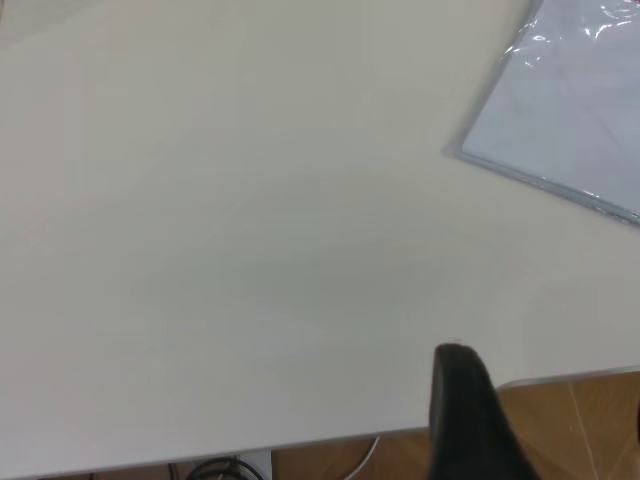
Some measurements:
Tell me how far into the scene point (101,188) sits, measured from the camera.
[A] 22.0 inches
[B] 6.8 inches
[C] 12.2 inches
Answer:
[A] 22.0 inches
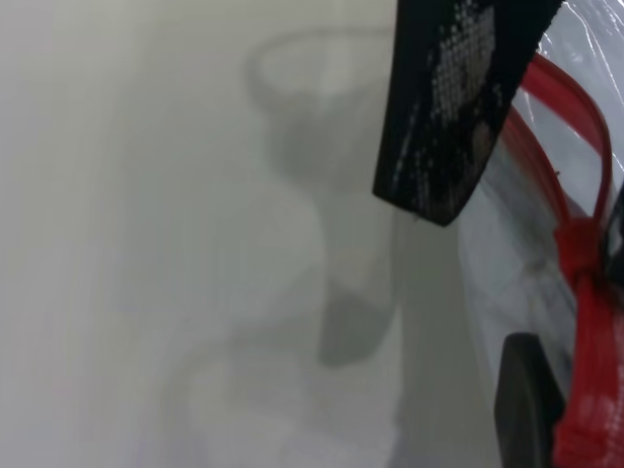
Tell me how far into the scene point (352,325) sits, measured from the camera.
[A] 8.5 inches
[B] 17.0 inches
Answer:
[A] 8.5 inches
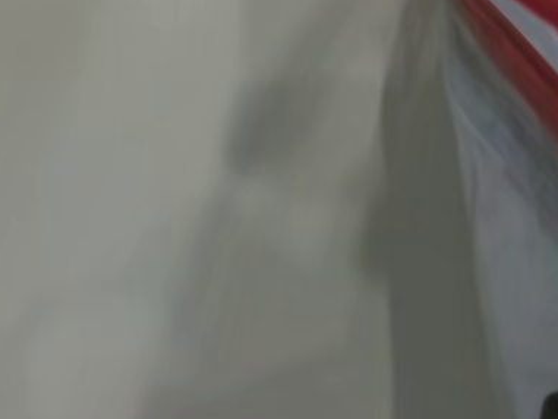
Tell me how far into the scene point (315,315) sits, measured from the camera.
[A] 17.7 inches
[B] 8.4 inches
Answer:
[B] 8.4 inches
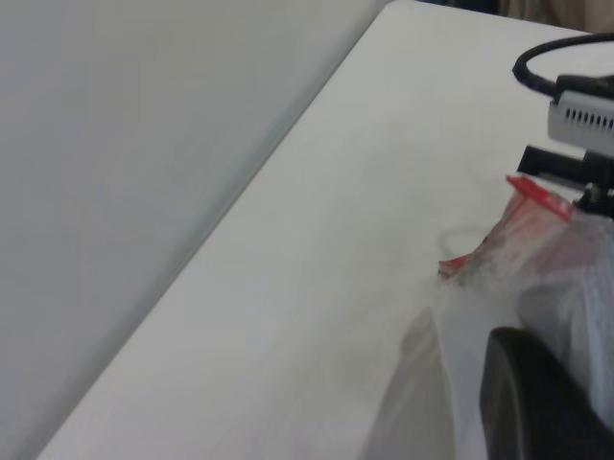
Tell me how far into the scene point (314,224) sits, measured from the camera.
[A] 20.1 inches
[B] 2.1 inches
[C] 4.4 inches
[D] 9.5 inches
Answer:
[A] 20.1 inches
